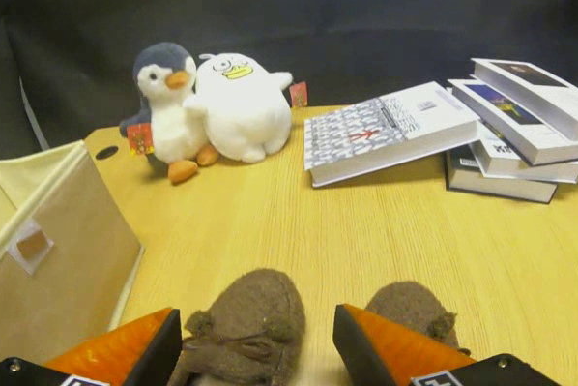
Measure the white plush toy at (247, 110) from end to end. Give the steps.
Actual size: about 16.4 cm
Edges: (195, 91), (290, 126)
Size in pixels = sqrt((290 - 195)^2 + (126 - 91)^2) = 101 px
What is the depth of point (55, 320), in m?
0.209
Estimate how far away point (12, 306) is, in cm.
16.6
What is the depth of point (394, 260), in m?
0.307
